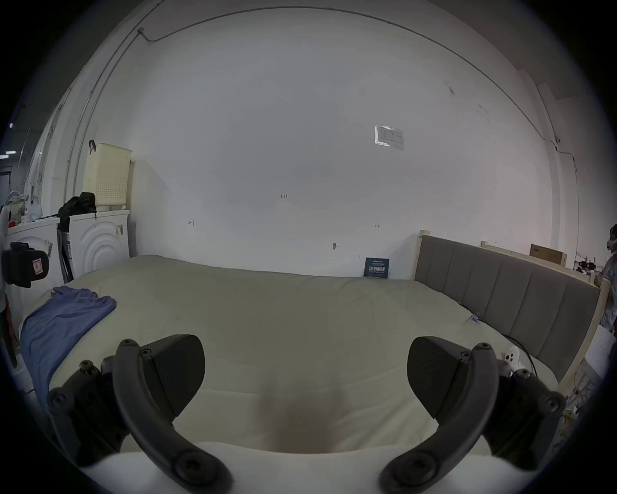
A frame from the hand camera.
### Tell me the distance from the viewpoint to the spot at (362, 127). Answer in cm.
Maybe 101.8cm.

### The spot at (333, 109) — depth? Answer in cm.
Maybe 98.9cm.

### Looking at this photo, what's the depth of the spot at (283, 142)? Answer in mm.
Maybe 1019mm.

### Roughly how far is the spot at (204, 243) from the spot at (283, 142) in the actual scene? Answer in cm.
Straight line: 83.8cm.

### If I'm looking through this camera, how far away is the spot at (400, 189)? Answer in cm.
I'd estimate 109.8cm.

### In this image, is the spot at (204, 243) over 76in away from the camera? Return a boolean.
false

